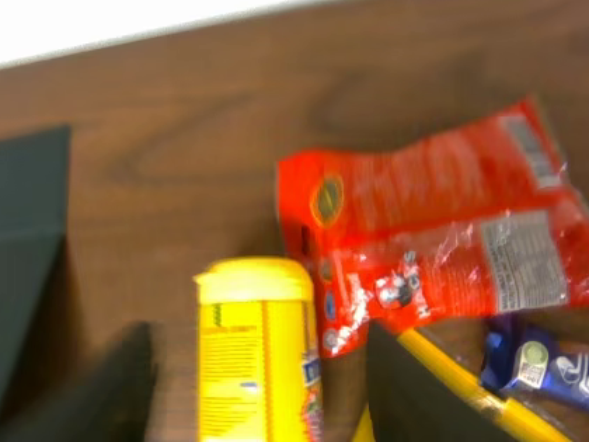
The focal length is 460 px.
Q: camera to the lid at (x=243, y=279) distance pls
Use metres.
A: 0.208
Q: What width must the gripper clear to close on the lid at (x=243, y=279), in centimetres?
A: 2.0
